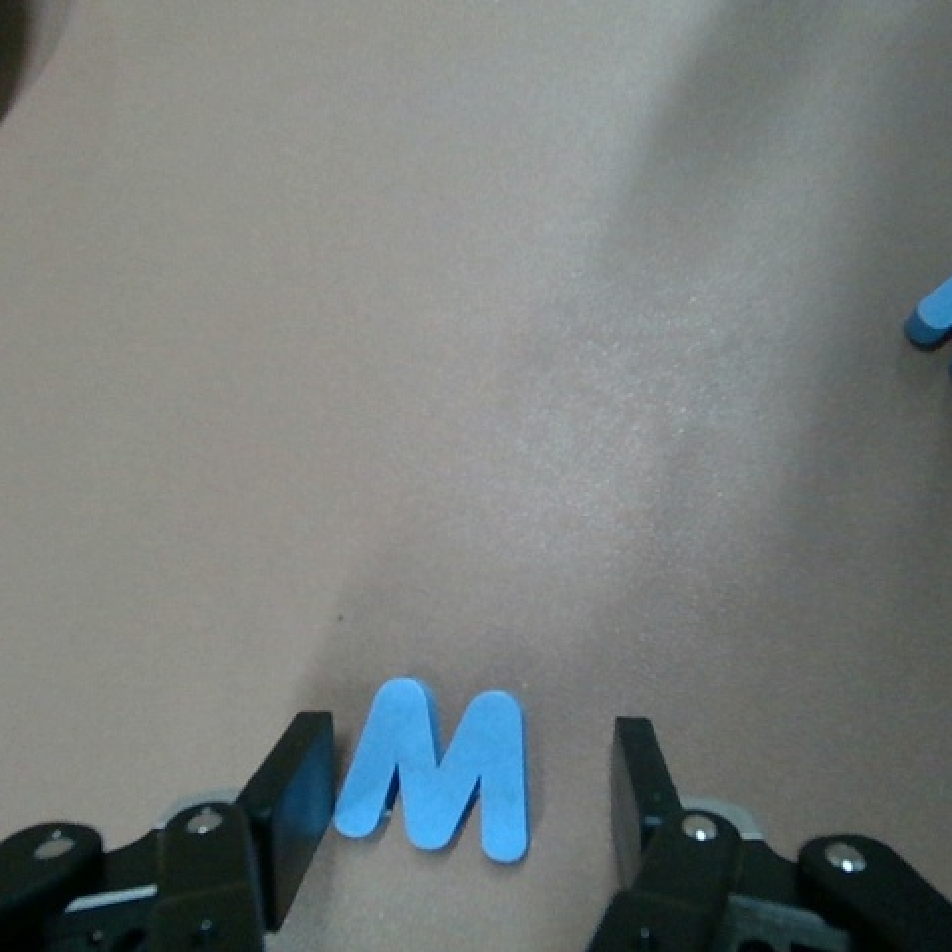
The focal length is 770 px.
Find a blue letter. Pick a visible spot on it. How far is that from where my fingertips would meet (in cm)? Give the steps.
Where the fingertips would meet: at (471, 775), depth ≈ 16.4 cm
Blue letter: at (397, 752), depth ≈ 15.5 cm
Forward = object depth - fingertip depth = 15.5 - 16.4 = -0.9 cm
Right of the fingertips ≈ -1.4 cm
Down from the fingertips ≈ -0.8 cm
Distance = sqrt(forward^2 + right^2 + down^2) = sqrt((-0.9)^2 + (-1.4)^2 + (-0.8)^2) = 1.8 cm
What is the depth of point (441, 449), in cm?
17.9
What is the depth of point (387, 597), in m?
0.171
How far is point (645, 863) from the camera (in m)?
0.105
